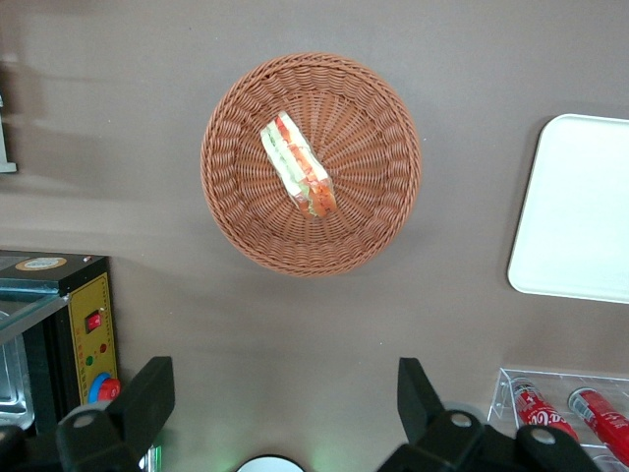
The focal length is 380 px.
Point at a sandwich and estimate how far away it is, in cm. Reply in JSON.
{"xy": [298, 165], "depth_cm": 45.7}
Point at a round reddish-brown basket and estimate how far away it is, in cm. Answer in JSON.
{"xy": [236, 226], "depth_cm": 54.2}
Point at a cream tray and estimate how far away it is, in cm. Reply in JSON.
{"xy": [579, 206], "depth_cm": 55.8}
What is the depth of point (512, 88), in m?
0.53
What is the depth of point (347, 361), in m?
0.64
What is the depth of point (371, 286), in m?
0.60
